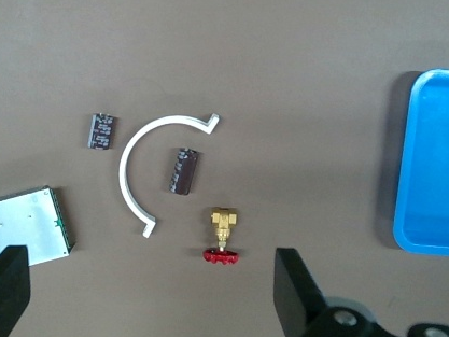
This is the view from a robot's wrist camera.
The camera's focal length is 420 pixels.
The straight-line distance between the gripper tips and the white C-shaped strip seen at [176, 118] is 16 inches.
